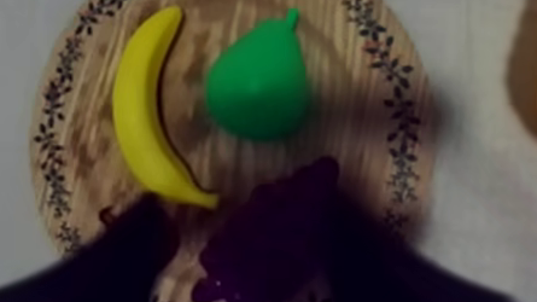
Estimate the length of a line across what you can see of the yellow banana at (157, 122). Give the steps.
Actual span ≈ 12.3 cm
Edges: (139, 27), (173, 200)
Apparent span = √((173 − 139)² + (200 − 27)²) = 176 px
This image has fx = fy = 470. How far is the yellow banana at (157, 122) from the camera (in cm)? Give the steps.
Depth = focal length × actual span / apparent span = 470 × 12.3 / 176 = 32.8 cm
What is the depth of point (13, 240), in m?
0.349
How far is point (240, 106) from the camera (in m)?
0.287
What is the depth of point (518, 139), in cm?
29.7
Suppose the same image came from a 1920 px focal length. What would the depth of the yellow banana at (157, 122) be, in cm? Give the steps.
Depth = focal length × actual span / apparent span = 1920 × 12.3 / 176 = 134.2 cm
